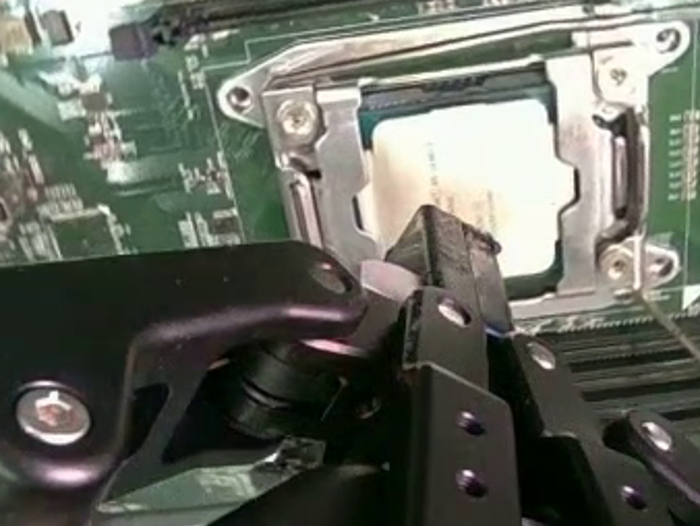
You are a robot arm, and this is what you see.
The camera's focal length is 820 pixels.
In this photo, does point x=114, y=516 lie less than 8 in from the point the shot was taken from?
no

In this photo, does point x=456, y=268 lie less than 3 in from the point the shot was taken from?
no

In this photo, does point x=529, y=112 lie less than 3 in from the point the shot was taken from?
no

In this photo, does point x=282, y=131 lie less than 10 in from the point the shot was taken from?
yes

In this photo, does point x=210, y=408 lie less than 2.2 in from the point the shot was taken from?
no

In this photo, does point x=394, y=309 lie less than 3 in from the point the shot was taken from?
no

